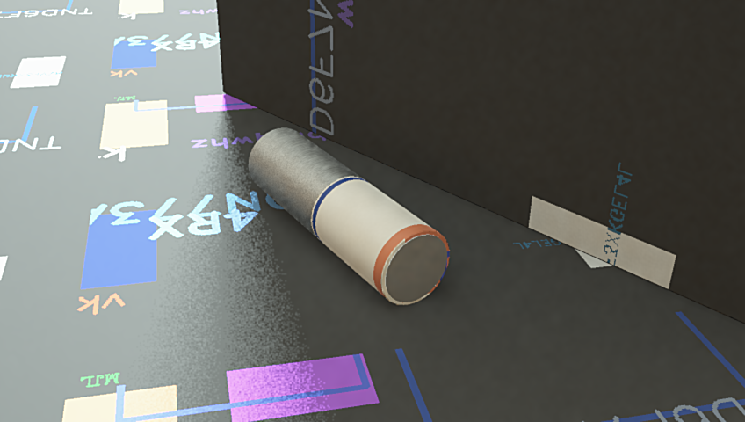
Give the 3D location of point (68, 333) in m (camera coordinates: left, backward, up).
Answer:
(0.063, -0.172, -0.025)

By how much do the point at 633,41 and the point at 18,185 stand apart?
166 mm

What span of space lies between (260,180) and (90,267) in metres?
0.05

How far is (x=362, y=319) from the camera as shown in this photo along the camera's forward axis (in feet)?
0.58

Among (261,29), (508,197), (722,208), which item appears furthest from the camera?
(261,29)

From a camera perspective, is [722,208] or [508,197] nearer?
[722,208]

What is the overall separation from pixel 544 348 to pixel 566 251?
1.60 inches

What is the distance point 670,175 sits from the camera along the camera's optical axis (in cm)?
17.9

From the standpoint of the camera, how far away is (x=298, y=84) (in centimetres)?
26.1

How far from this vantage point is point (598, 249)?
0.653 ft

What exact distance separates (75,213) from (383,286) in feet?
0.30

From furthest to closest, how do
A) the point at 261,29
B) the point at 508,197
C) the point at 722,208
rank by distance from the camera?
the point at 261,29, the point at 508,197, the point at 722,208

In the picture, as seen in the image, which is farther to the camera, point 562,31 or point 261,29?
point 261,29

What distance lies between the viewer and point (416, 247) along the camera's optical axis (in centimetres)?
17.6

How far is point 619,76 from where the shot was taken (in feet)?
0.59

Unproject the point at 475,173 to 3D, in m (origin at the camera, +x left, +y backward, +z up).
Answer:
(-0.027, -0.219, 0.010)

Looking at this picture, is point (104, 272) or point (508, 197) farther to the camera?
point (508, 197)

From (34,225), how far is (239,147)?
0.220 feet

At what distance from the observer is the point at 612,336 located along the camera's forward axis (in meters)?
0.17

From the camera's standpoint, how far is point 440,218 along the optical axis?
0.22 m

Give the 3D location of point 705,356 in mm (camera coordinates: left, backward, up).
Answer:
(-68, -169, -30)

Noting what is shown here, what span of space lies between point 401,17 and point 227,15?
0.08m

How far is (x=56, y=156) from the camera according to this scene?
0.25 metres
